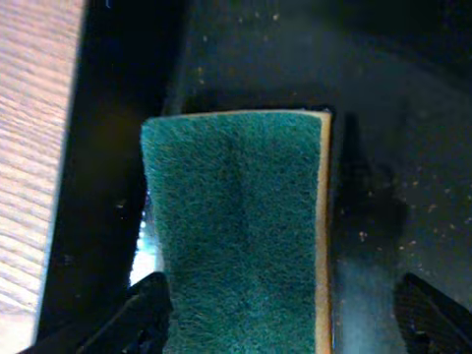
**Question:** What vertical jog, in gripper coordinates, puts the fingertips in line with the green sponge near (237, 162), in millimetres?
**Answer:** up by 33 millimetres

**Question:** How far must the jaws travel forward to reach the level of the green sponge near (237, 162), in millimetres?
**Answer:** 19 millimetres

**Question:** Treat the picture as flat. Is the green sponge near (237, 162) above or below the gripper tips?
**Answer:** above

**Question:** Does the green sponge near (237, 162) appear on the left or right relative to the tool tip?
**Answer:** left

